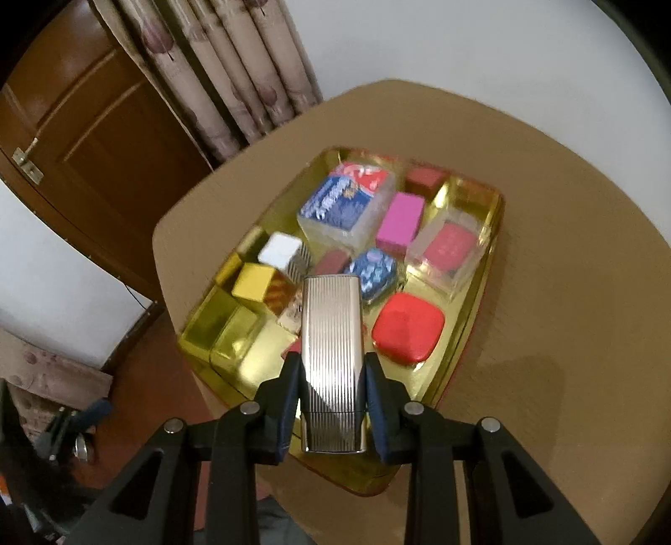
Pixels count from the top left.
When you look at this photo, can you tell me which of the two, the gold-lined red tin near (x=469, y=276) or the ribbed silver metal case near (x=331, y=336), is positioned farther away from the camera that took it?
the gold-lined red tin
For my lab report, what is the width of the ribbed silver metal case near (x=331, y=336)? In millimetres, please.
~26 millimetres
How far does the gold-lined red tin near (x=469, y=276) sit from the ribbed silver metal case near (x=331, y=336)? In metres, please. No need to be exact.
~0.12 metres
